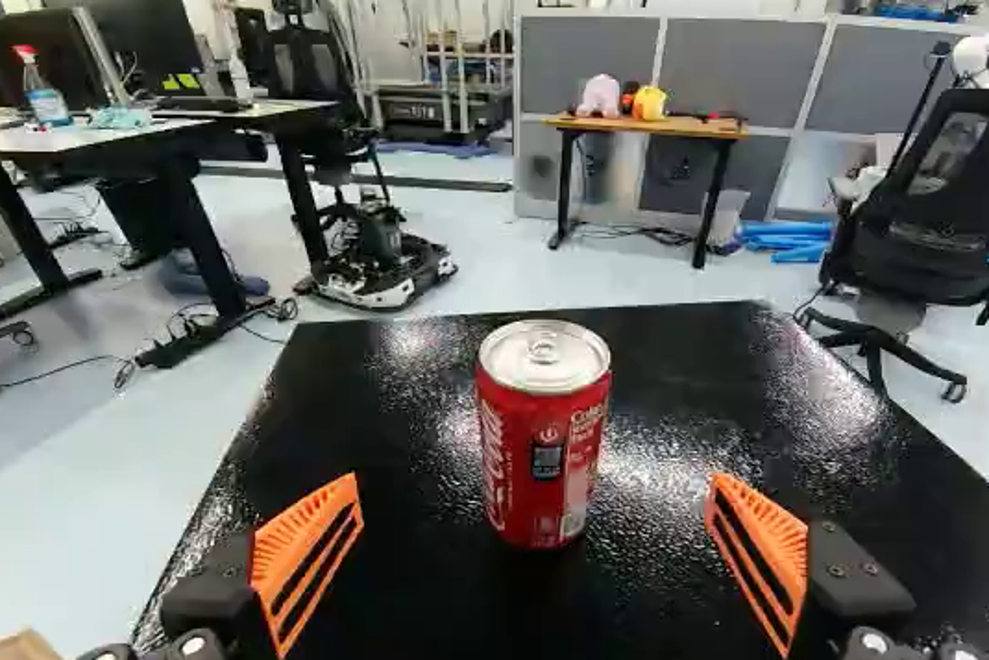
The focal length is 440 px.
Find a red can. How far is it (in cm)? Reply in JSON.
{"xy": [548, 435], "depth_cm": 18.2}
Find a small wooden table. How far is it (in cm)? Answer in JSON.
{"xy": [646, 128], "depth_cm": 218.8}
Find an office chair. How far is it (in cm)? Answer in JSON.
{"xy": [965, 176], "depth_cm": 122.5}
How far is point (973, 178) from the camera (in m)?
1.221
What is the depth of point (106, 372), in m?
1.674
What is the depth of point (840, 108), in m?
2.438
